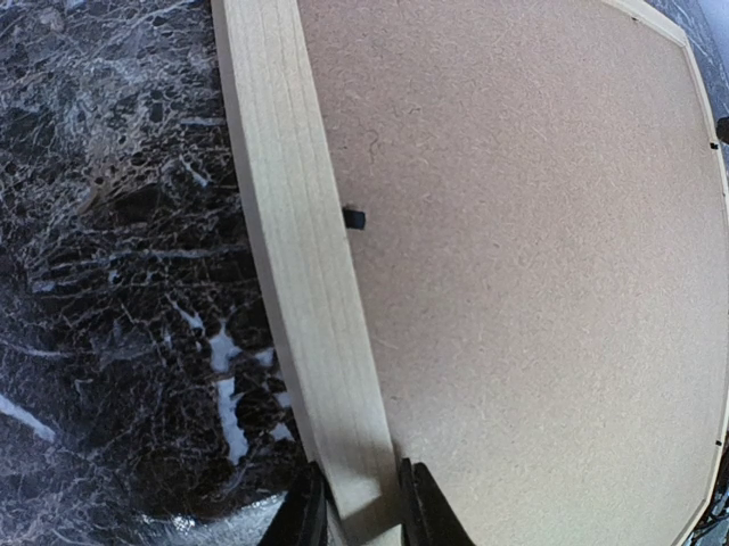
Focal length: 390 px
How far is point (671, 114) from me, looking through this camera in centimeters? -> 15.8
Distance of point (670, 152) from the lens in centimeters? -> 15.4
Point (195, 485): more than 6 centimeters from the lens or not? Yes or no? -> yes
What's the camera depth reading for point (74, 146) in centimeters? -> 8.2
